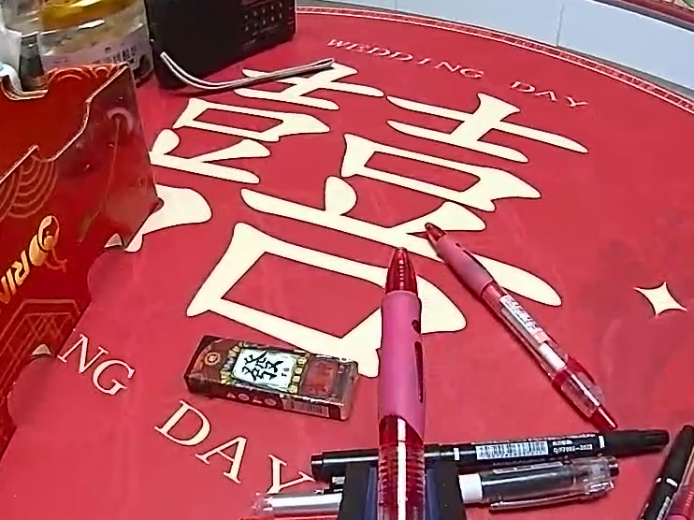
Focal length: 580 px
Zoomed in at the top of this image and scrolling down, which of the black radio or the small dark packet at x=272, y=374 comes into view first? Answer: the black radio
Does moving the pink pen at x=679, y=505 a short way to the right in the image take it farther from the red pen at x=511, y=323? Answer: yes
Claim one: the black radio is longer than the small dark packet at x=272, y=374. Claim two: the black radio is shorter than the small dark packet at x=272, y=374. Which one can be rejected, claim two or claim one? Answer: claim two
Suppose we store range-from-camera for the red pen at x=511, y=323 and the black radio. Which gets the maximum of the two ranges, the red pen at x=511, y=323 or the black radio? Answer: the black radio
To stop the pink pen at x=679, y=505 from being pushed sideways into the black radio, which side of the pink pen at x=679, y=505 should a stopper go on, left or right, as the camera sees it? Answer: left
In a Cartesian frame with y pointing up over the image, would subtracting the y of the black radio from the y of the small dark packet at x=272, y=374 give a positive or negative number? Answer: negative
